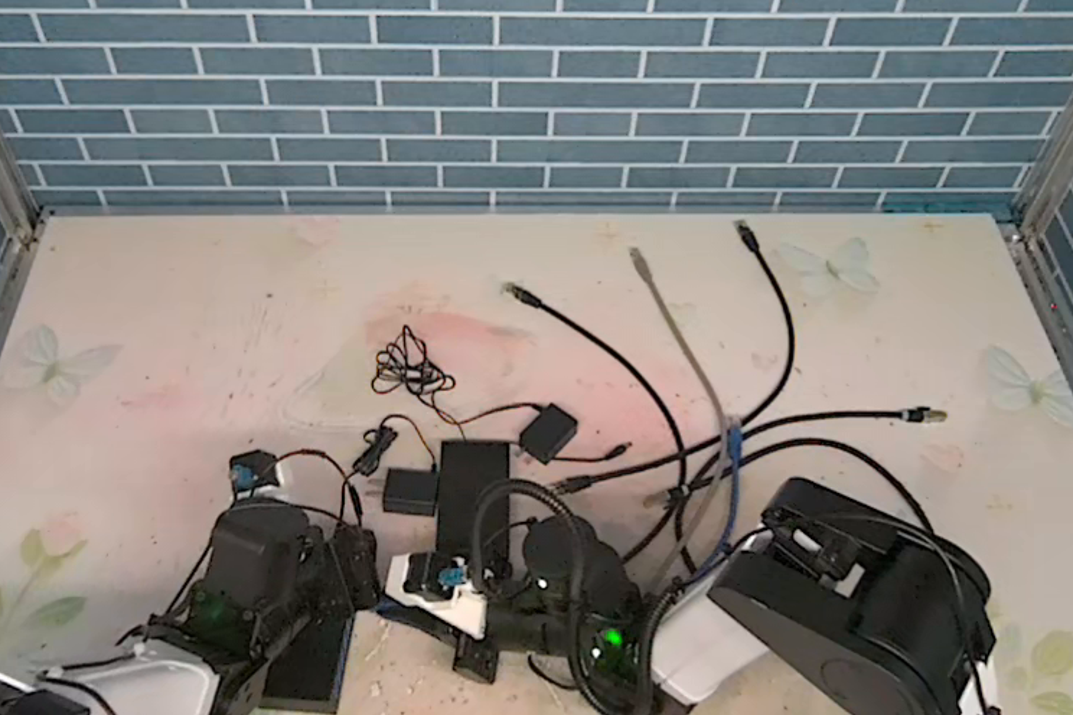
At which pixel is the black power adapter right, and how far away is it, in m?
(553, 427), 1.036 m
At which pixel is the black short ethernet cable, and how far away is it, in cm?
(518, 293), 115.9 cm
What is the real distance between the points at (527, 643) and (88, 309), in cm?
62.2
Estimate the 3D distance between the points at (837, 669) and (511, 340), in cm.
61.2
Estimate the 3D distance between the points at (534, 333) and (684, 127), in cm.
28.9
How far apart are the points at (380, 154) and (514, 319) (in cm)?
25.4
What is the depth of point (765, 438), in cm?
104.3
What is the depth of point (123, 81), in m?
1.14
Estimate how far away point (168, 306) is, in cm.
115.3
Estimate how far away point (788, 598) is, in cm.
56.8
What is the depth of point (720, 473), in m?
1.01
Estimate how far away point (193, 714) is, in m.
0.64
